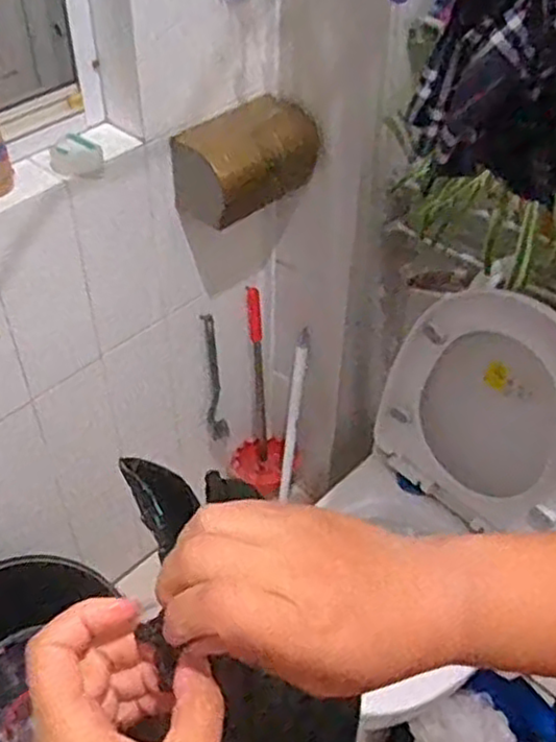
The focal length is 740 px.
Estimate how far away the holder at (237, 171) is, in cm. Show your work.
Opposite edges: (175, 195), (319, 129)
Actual size ≈ 25.0 cm
Apparent size = √((319 - 175)² + (195 - 129)²) = 158 px
Distance from the camera = focal length · actual size / apparent size = 740 · 25.0 / 158 = 117.1 cm
